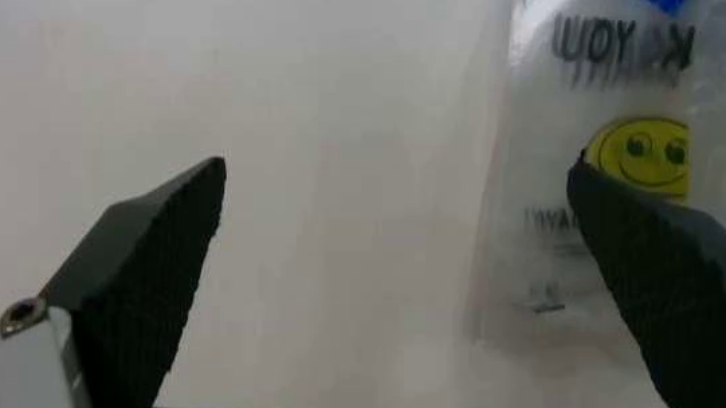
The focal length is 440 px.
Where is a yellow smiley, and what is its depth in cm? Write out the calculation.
Location: (643, 153)
Opposite edges: (587, 159), (687, 159)
Apparent size = 687 - 587 = 100 px
Real size ≈ 9.4 cm
Depth = focal length × real size / apparent size = 440 × 9.4 / 100 = 41.4 cm
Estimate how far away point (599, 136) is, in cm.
43.7
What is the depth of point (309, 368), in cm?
57.0
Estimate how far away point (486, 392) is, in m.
0.567
